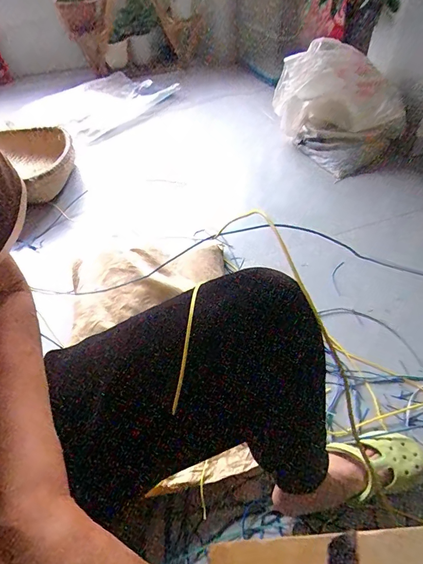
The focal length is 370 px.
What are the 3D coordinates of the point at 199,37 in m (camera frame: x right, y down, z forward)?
(-0.066, -1.405, 2.116)

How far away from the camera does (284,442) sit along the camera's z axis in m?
0.407

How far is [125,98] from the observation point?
6.298ft

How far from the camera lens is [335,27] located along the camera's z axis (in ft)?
4.302

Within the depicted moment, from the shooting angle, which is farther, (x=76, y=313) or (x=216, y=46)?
(x=216, y=46)

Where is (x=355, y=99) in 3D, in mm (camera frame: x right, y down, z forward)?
(429, -544, 1100)

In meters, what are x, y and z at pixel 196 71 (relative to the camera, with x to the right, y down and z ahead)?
(-0.087, -1.212, 2.121)

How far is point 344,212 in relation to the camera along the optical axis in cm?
142.8

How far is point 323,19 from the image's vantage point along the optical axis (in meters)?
1.433

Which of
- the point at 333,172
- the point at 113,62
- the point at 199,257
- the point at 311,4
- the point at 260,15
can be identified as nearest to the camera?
the point at 199,257

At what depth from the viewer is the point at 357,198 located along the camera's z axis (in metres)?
1.359

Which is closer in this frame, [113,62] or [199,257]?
[199,257]

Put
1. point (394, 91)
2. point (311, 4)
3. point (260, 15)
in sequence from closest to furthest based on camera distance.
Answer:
point (394, 91) → point (311, 4) → point (260, 15)

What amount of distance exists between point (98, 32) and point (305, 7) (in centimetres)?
118.0

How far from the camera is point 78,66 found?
6.597ft

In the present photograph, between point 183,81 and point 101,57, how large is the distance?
1.750 ft

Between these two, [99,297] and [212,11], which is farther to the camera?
[212,11]

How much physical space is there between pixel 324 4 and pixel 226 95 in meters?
0.610

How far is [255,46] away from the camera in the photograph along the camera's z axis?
6.762 feet

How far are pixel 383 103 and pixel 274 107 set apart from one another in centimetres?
50.4

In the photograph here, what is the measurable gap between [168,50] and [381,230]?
5.324 feet

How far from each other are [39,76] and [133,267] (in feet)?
5.756

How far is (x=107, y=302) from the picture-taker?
0.855 metres
